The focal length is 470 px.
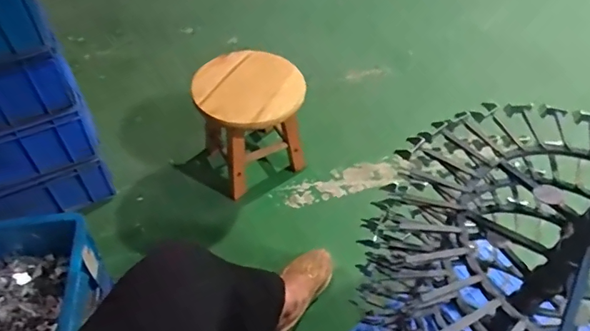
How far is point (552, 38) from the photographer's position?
141.4 cm

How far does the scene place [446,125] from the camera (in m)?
0.510

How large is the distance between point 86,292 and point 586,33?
4.942 ft

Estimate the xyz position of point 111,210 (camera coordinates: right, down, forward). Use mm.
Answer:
(-432, 105, 1106)

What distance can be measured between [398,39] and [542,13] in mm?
436

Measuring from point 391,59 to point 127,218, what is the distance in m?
0.868

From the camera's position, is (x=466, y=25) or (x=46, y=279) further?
(x=466, y=25)

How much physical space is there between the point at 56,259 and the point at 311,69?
0.856m

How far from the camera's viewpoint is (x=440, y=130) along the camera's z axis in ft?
1.655

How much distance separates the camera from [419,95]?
58.33 inches

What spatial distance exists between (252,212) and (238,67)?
0.343m

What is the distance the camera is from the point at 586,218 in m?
0.401

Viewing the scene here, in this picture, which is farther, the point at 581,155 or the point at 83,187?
the point at 83,187

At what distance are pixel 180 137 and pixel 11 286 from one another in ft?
2.797

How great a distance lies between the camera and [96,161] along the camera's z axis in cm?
105.1

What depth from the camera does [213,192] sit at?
114.3 cm

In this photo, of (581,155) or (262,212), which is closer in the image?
(581,155)

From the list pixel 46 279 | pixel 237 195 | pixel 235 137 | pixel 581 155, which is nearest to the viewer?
pixel 581 155

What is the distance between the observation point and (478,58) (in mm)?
1436

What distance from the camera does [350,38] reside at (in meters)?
1.347

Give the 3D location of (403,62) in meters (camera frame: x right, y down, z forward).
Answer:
(0.327, -0.312, 1.424)

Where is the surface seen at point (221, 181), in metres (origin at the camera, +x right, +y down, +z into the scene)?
(-0.177, 0.039, 1.140)

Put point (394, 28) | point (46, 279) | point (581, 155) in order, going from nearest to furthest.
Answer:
point (581, 155) < point (46, 279) < point (394, 28)
